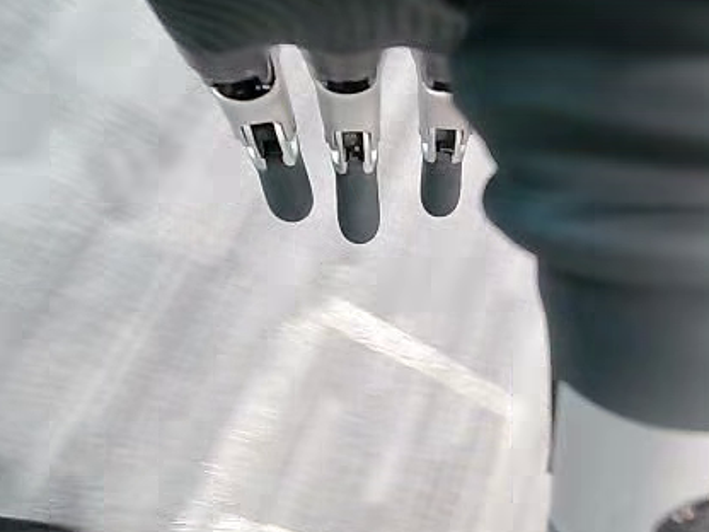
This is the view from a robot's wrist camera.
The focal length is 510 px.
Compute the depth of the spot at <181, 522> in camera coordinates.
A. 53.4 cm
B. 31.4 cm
A. 53.4 cm
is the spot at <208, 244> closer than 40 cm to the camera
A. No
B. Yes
A. No
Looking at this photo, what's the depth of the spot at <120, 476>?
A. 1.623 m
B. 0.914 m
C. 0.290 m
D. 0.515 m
D. 0.515 m
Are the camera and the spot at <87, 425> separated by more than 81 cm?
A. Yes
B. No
B. No
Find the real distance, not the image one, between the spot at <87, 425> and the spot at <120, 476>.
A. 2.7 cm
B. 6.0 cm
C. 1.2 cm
B. 6.0 cm
